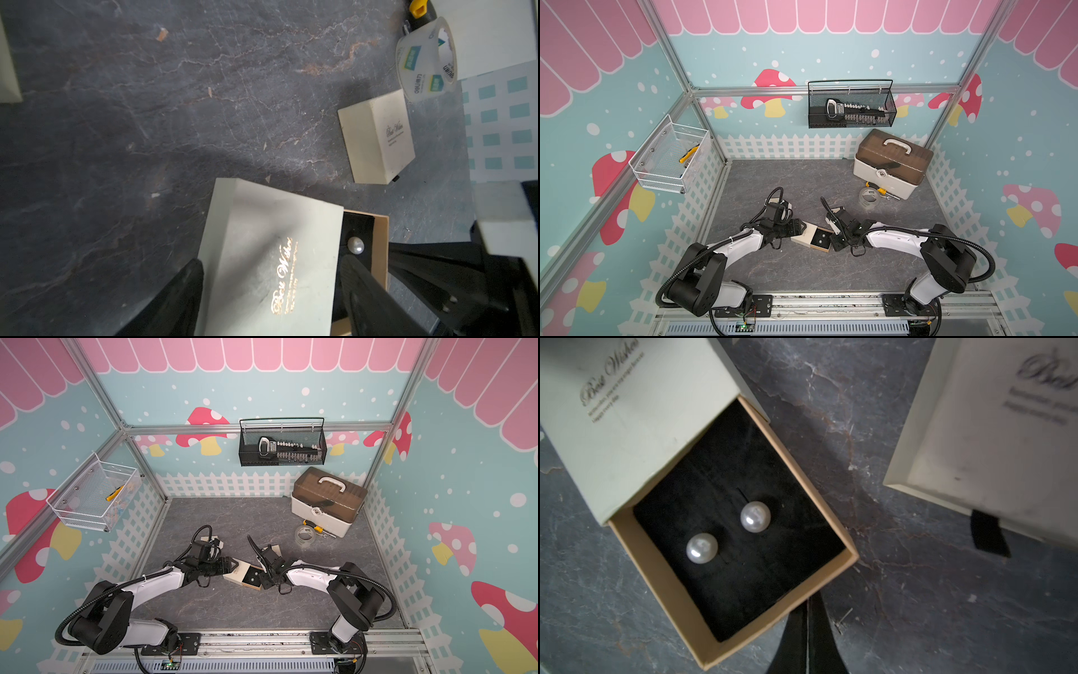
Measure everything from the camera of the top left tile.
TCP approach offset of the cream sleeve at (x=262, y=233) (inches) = 0.6
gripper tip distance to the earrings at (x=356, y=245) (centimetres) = 10.4
